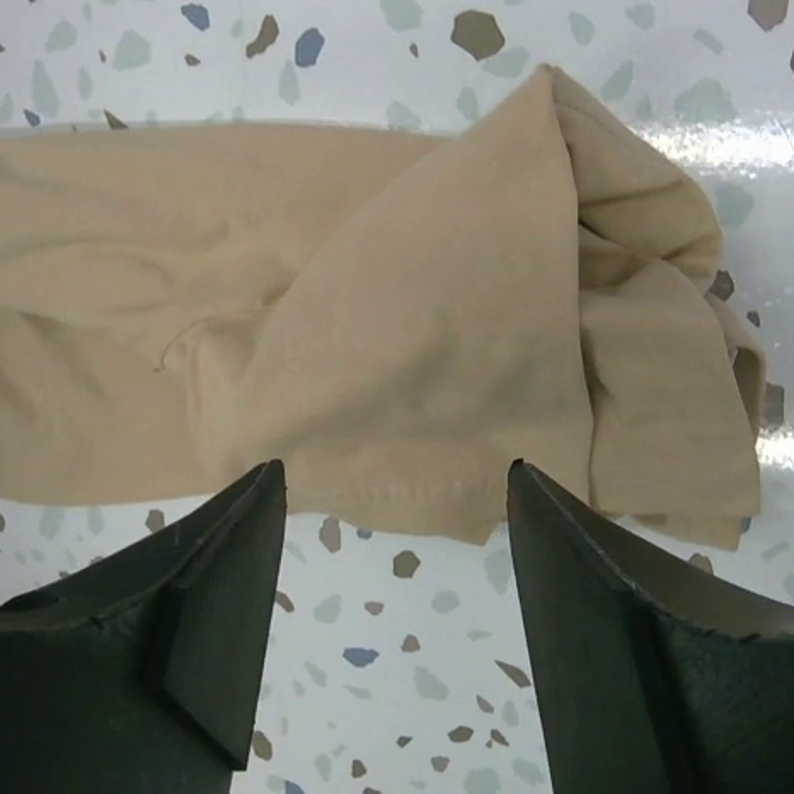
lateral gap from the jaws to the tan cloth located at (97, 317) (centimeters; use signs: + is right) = -14.4
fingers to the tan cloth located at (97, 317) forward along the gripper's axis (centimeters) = 15.1
